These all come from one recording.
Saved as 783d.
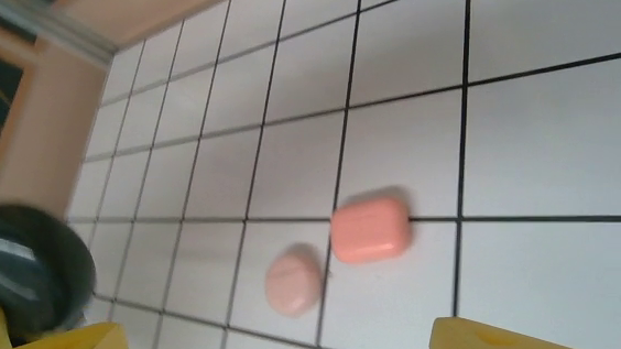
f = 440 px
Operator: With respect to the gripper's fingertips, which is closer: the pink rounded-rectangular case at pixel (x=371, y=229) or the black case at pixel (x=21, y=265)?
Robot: the black case
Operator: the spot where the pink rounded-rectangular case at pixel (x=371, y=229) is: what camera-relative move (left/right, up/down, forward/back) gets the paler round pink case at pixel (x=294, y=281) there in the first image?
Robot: right: 5.2 centimeters, up: 4.4 centimeters, back: 3.2 centimeters
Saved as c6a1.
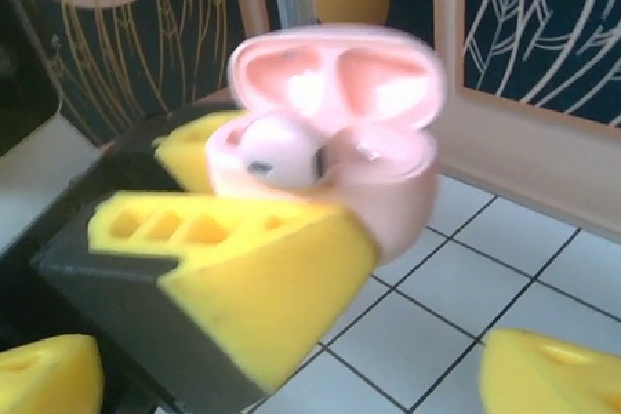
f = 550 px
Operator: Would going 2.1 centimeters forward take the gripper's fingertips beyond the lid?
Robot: no
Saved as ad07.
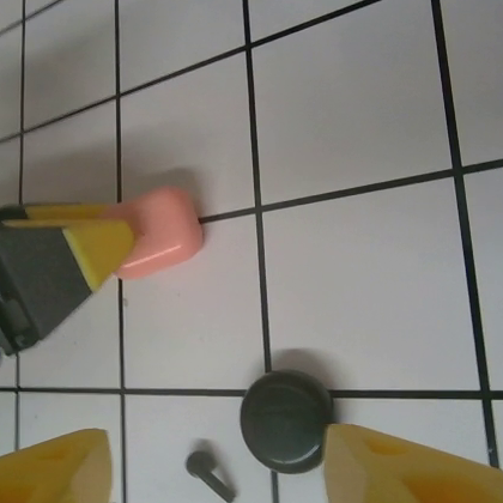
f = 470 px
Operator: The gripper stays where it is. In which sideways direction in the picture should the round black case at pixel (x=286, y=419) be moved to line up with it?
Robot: left
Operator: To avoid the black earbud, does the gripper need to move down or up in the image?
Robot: up
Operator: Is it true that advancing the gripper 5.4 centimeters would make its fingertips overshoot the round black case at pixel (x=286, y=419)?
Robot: no
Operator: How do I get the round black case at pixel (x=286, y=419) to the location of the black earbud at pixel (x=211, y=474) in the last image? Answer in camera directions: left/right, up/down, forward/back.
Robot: left: 3.6 centimeters, down: 3.8 centimeters, forward: 2.7 centimeters
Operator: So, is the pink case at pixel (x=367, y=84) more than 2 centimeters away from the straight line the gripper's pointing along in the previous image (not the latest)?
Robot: yes
